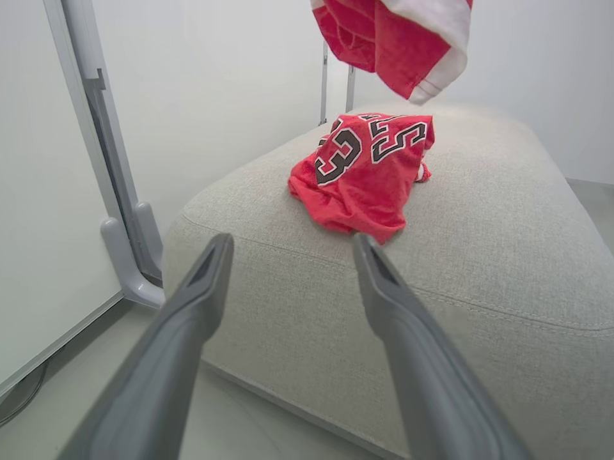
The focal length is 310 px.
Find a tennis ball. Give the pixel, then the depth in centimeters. Not in this picture.
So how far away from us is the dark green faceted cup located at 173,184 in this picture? Can't see any dark green faceted cup.
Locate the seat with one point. 501,223
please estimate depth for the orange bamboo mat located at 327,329 Not found.
